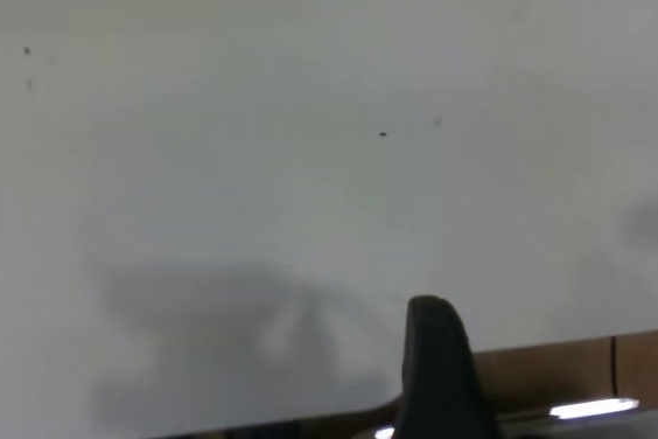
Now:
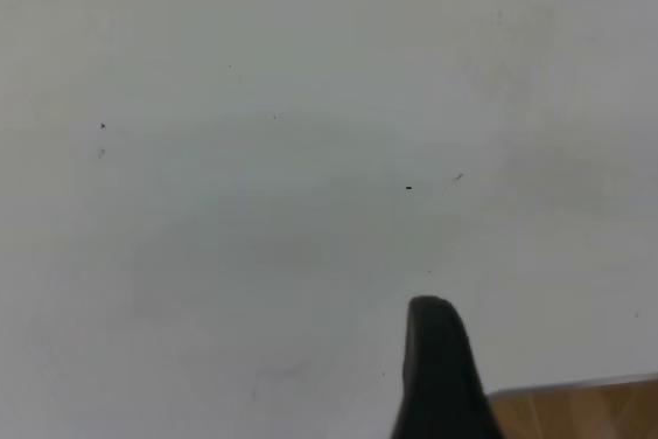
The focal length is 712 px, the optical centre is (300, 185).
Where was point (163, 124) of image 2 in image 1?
[99, 52]
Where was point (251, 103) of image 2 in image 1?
[202, 26]
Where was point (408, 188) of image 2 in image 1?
[379, 135]
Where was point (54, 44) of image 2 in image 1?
out of view
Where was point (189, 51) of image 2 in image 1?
out of view
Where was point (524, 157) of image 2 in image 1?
[506, 99]
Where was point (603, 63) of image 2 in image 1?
out of view
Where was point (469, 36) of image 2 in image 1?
out of view
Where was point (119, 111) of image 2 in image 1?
[44, 34]
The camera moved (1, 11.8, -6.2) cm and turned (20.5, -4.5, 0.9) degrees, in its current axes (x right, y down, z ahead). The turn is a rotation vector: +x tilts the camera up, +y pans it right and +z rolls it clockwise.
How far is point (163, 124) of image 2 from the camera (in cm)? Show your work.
Same point in image 1: (99, 52)
Lens distortion: small
Corrected for the turn = (99, 52) rotated by (-20.5, 4.5, -0.9) degrees = (159, 312)
Parallax in y = 312 - 124 = 188 px
Pixels from centre = 312 - 185 = 127 px
Depth = (focal length × move down - pixels from centre × move ahead) / parallax = (712 × 11.8 - 127 × (-6.2)) / 188 = (8401.6 - (-787.4)) / 188 = 9189 / 188 = 48.9 cm
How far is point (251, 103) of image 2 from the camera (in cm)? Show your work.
Same point in image 1: (202, 26)
Lens distortion: small
Corrected for the turn = (202, 26) rotated by (-20.5, 4.5, -0.9) degrees = (260, 285)
Parallax in y = 285 - 103 = 182 px
Pixels from centre = 285 - 185 = 100 px
Depth = (focal length × move down - pixels from centre × move ahead) / parallax = (712 × 11.8 - 100 × (-6.2)) / 182 = (8401.6 - (-620)) / 182 = 9021.6 / 182 = 49.6 cm
